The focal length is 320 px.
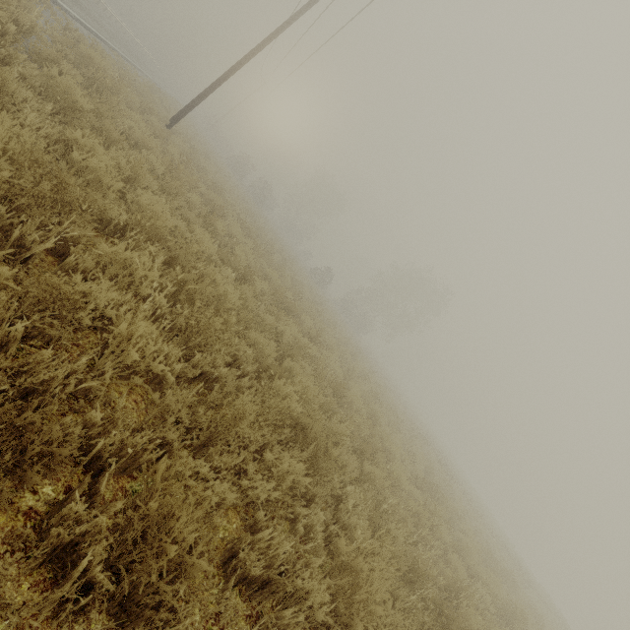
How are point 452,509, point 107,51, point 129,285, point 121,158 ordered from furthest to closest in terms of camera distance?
point 107,51, point 452,509, point 121,158, point 129,285

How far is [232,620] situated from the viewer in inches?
88.0

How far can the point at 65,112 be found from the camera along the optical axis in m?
5.02

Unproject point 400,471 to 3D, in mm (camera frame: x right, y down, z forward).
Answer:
(2046, 3750, 7570)

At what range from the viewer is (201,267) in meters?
4.91

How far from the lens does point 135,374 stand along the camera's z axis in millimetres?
2857

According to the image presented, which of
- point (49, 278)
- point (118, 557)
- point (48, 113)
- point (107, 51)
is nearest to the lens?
point (118, 557)

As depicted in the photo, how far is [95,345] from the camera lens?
2.84 m

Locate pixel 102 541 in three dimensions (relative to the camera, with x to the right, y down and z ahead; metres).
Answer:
(-1.07, 1.14, 1.59)

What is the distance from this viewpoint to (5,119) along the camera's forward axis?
298 centimetres

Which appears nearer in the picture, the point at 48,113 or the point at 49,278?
the point at 49,278

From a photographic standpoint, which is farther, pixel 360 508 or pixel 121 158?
pixel 121 158

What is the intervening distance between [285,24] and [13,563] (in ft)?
59.0

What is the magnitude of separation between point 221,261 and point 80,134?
3.69 m

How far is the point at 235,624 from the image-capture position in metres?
2.26

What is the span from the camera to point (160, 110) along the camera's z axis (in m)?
15.6

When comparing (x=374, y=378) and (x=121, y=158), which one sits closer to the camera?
(x=121, y=158)
